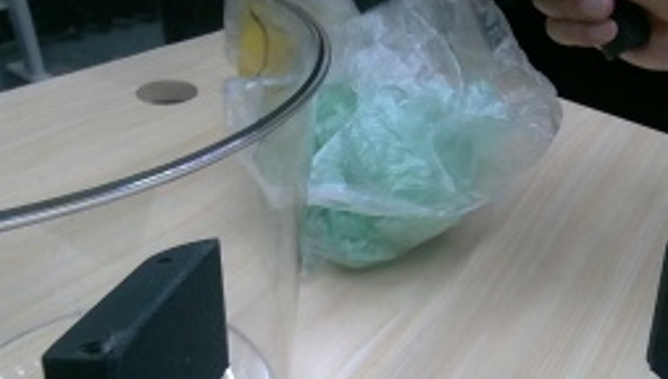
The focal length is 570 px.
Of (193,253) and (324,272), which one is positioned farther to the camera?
(324,272)

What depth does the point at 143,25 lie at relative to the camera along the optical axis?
7.62 inches

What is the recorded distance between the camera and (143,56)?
0.635 ft

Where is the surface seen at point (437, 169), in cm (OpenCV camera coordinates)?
(5.2, -1.0, 28.1)

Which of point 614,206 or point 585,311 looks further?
point 614,206

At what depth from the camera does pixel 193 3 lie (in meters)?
0.192

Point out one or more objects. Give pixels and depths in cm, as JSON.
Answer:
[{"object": "bag", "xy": [411, 143], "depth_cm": 27.9}, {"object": "bowl", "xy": [30, 182], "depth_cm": 18.9}]

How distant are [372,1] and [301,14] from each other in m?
0.142

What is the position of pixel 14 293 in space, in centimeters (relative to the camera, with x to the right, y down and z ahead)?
(-4.8, 1.6, 8.9)

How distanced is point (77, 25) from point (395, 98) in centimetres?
14.0

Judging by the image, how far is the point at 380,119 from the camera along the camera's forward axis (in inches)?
10.94

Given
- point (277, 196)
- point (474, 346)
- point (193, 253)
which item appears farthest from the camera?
point (474, 346)

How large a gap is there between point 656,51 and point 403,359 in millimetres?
200

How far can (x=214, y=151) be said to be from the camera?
0.102 metres

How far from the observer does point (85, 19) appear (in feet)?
0.632

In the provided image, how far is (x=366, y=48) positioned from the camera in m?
0.292

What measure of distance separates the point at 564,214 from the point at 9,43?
31.9 cm

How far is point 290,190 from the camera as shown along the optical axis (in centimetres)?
13.0
